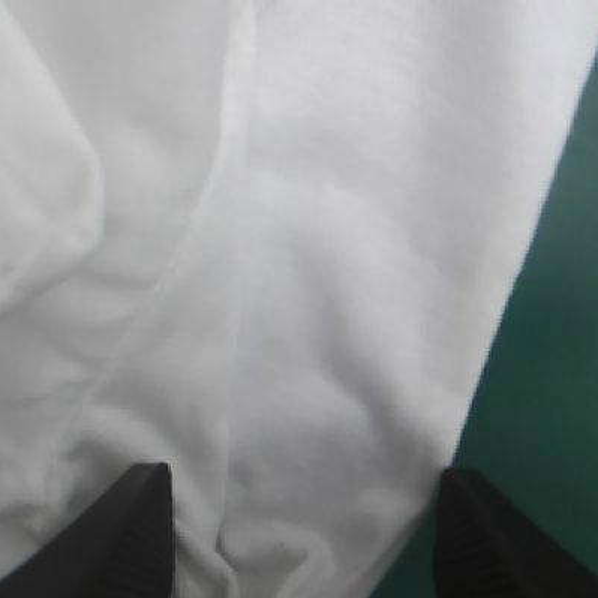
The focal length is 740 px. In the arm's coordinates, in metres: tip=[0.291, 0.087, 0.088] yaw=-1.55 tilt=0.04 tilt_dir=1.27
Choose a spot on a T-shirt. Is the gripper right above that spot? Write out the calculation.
T-shirt: pixel (269, 583)
Going straight down, the gripper lands at: (306, 495)
Error right in the image ≈ -0.006 m
Error up in the image ≈ -0.018 m
Image right, in the arm's axes = (cos(yaw), sin(yaw)) = (cos(-1.55), sin(-1.55)) = (0.021, -1.000)
Image up, in the arm's axes = (-sin(yaw), cos(yaw)) = (1.000, 0.021)
Move = error right * image right + error up * image up = -0.006 * (0.021, -1.000) + (-0.018) * (1.000, 0.021) = (-0.018, 0.006) m
Target = tip + move = (0.291, 0.087) + (-0.018, 0.006) = (0.273, 0.093) m
Length of the move = sqrt((-0.018)^2 + 0.006^2) = 0.019 m
Lined up (within 0.02 m)? 0.019 < 0.02, so yes
